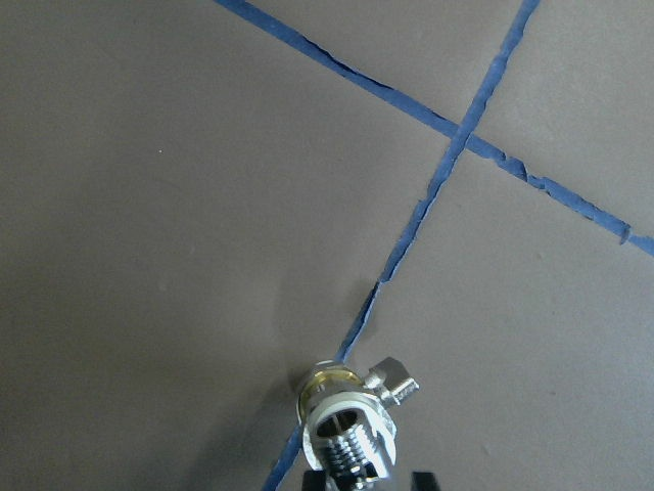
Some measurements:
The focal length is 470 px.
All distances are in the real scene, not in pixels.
- d(the spot at (344, 269), the spot at (128, 87)): 7 in
- d(the spot at (8, 318), the spot at (591, 93)): 15 in
- the spot at (88, 427) depth (from camera): 11 in
- the spot at (128, 87) distance to camera: 11 in
- the spot at (287, 115) depth: 11 in
- the spot at (610, 162) depth estimate: 12 in
- the spot at (8, 318) camera depth: 11 in
- the spot at (591, 93) depth (from camera): 12 in
